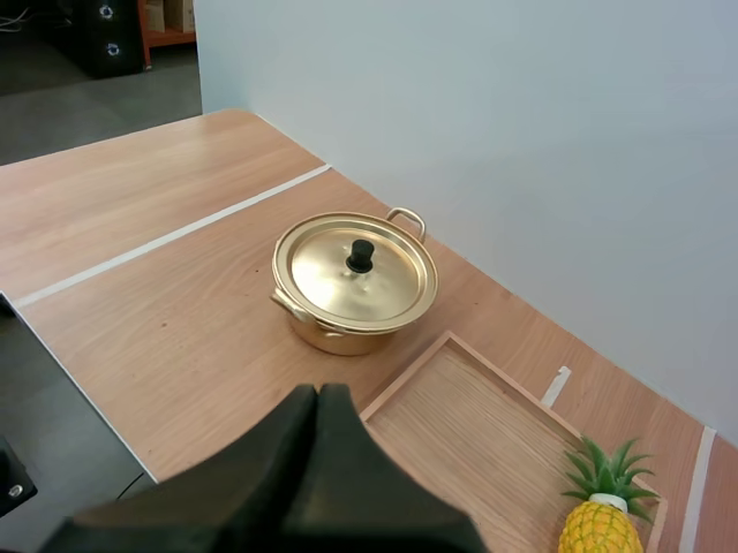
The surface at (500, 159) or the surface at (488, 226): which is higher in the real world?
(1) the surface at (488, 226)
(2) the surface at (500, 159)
2
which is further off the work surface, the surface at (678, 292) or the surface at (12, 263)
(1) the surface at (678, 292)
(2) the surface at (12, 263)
1
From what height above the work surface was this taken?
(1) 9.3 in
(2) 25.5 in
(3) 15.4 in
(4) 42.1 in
3
